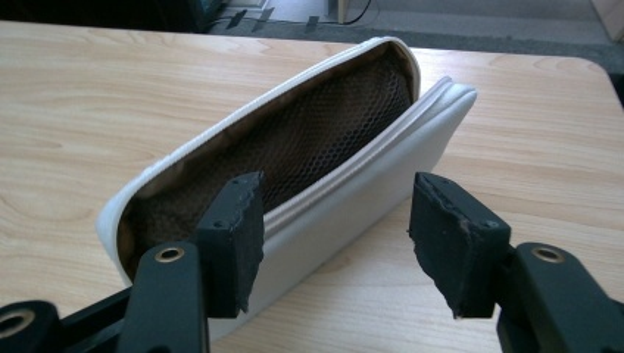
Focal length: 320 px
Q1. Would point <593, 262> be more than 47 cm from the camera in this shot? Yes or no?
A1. No.

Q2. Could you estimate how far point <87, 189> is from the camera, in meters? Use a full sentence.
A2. Point <87, 189> is at a depth of 0.271 m.

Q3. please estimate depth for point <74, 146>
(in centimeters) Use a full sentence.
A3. Point <74, 146> is at a depth of 30.0 cm.

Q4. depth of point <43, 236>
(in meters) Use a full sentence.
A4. The camera sees point <43, 236> at a depth of 0.248 m.

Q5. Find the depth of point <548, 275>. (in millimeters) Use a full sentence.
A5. Measured from the camera, point <548, 275> is 60 mm away.

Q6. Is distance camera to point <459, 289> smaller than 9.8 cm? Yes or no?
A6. Yes.

